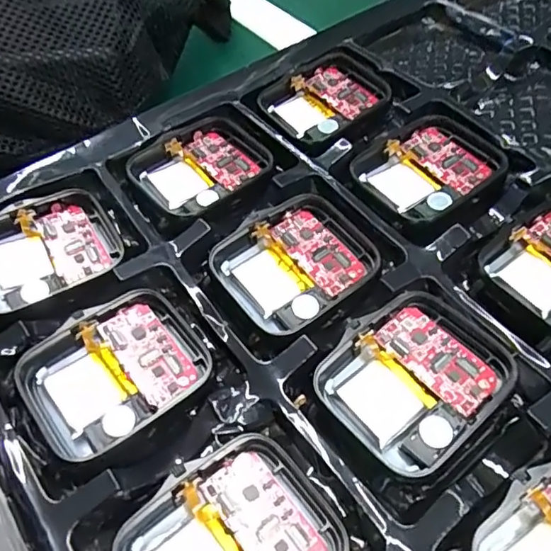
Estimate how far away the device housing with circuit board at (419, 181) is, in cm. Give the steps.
Edge pixels: (378, 213), (482, 138)
Actual span ≈ 4.2 cm
Span in the image = √((482 - 378)² + (213 - 138)²) = 128 px
Focal length ≈ 540 px
Distance = focal length · actual span / span in the image = 540 · 4.2 / 128 = 17.7 cm
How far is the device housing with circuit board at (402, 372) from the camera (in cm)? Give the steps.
Edge pixels: (472, 323), (359, 440)
Actual span ≈ 4.1 cm
Span in the image = √((472 - 359)² + (440 - 323)²) = 163 px
Distance = focal length · actual span / span in the image = 540 · 4.1 / 163 = 13.6 cm
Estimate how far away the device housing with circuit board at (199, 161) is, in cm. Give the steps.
Edge pixels: (144, 193), (258, 142)
Actual span ≈ 4.3 cm
Span in the image = √((258 - 144)² + (193 - 142)²) = 125 px
Distance = focal length · actual span / span in the image = 540 · 4.3 / 125 = 18.6 cm
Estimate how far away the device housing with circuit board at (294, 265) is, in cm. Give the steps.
Edge pixels: (240, 308), (349, 220)
Actual span ≈ 4.1 cm
Span in the image = √((349 - 240)² + (308 - 220)²) = 140 px
Distance = focal length · actual span / span in the image = 540 · 4.1 / 140 = 15.8 cm
